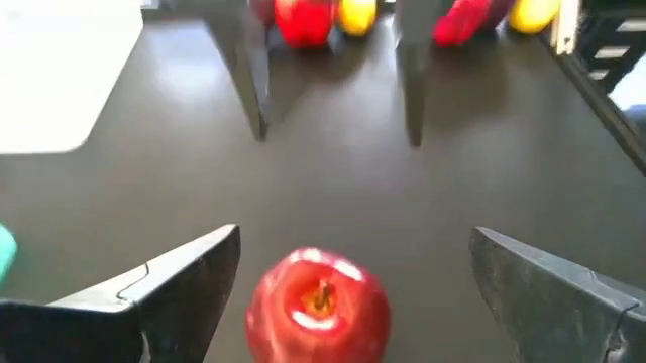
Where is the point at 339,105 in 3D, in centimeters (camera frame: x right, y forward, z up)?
(1.4, 34.1, 8.3)

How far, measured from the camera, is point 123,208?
0.268m

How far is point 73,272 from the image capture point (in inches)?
9.33

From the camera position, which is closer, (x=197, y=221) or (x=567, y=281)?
(x=567, y=281)

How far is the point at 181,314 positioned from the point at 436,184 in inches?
9.80

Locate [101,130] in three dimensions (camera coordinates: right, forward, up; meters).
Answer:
(-0.221, 0.319, 0.053)

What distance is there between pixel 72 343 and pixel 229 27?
6.13 inches

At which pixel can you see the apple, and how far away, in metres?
[318, 304], 0.148 metres

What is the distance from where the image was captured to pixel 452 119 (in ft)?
1.082

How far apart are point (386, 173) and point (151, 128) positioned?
0.232 m

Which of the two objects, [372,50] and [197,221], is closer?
[197,221]

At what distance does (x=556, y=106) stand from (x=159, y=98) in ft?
1.383

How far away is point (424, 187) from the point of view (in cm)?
28.3

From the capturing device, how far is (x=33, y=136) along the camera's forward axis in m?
0.310

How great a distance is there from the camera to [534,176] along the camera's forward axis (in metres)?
0.289

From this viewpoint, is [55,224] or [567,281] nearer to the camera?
[567,281]

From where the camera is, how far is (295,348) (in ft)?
0.457

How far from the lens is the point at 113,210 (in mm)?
268
